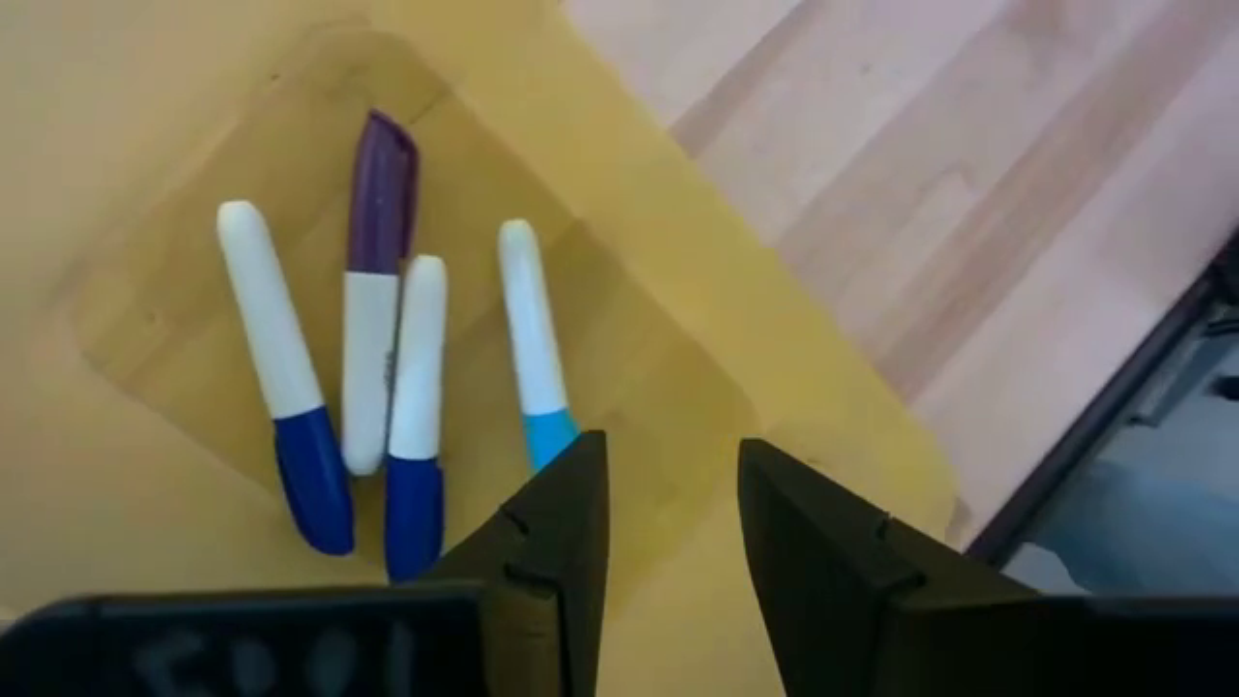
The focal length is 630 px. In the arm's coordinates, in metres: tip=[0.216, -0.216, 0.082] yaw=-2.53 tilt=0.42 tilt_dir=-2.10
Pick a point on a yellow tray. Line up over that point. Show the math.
Yellow tray: at (639, 349)
Going straight down, the gripper lands at: (571, 384)
Error right in the image: about 0.023 m
Error up in the image: about 0.007 m
Image right, in the arm's axes = (cos(yaw), sin(yaw)) = (cos(-2.53), sin(-2.53)) = (-0.819, -0.574)
Image up, in the arm's axes = (-sin(yaw), cos(yaw)) = (0.574, -0.819)
Move = error right * image right + error up * image up = 0.023 * (-0.819, -0.574) + 0.007 * (0.574, -0.819) = (-0.015, -0.019) m
Target = tip + move = (0.216, -0.216) + (-0.015, -0.019) = (0.201, -0.235) m
Length of the move = sqrt((-0.015)^2 + (-0.019)^2) = 0.024 m
Already lined up (within 0.02 m)? 0.024 >= 0.02, so no
